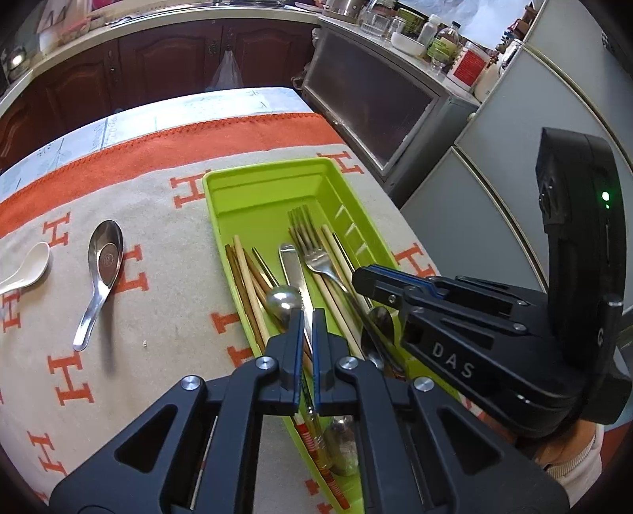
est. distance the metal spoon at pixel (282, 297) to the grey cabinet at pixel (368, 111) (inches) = 26.7
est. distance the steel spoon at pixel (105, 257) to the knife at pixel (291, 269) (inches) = 6.6
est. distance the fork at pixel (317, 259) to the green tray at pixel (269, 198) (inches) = 2.9
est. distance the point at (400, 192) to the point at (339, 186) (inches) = 22.1
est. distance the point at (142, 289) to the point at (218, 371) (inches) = 3.5
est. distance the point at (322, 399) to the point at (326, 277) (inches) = 5.3
